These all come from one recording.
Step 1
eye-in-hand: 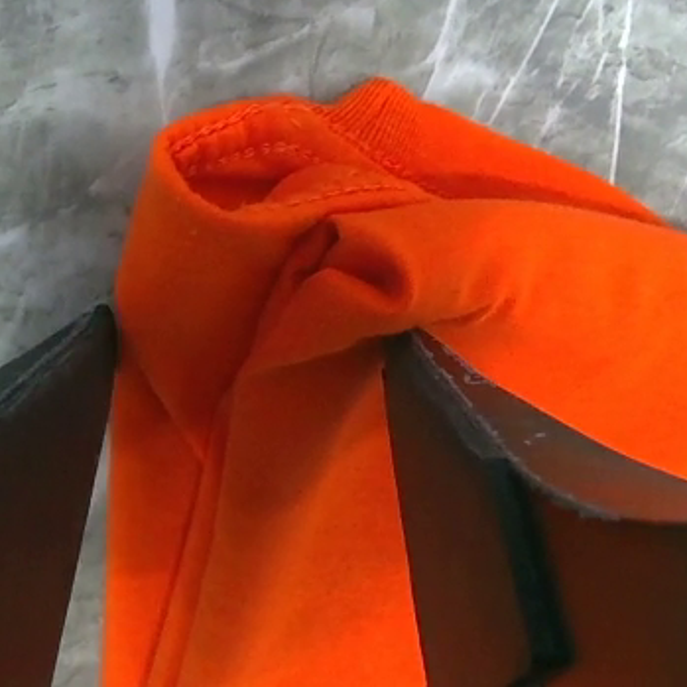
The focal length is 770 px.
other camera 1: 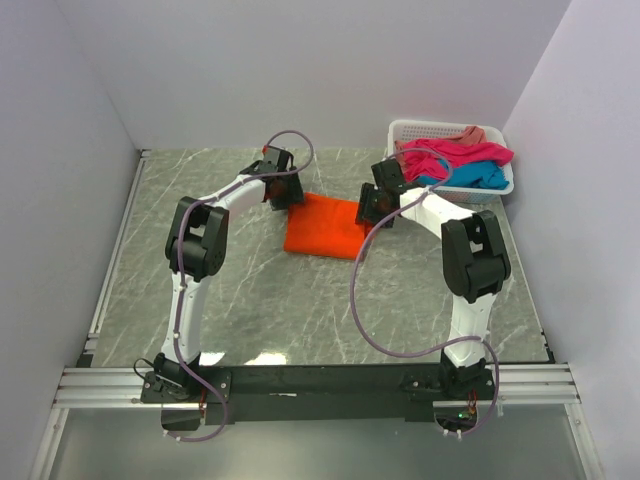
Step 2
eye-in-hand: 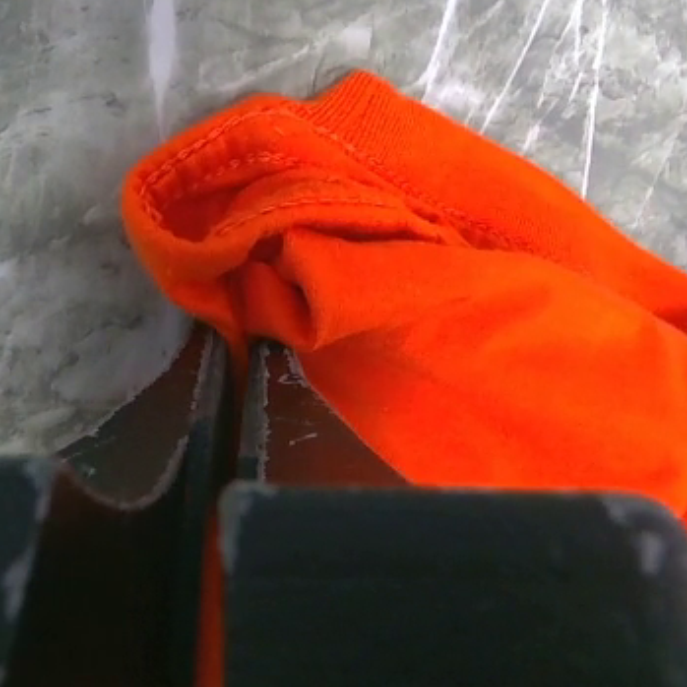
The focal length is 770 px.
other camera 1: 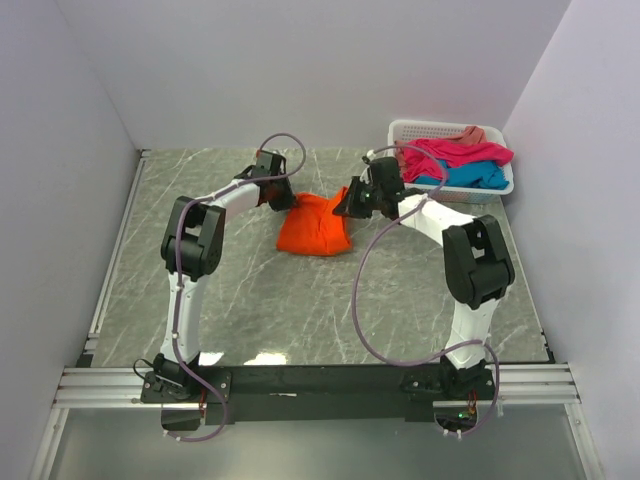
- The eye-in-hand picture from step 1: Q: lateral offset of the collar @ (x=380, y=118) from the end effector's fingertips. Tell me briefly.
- 1.0 inches right, roughly.
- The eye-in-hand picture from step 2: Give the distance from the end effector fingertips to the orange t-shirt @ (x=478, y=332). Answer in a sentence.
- It's 1.8 inches.
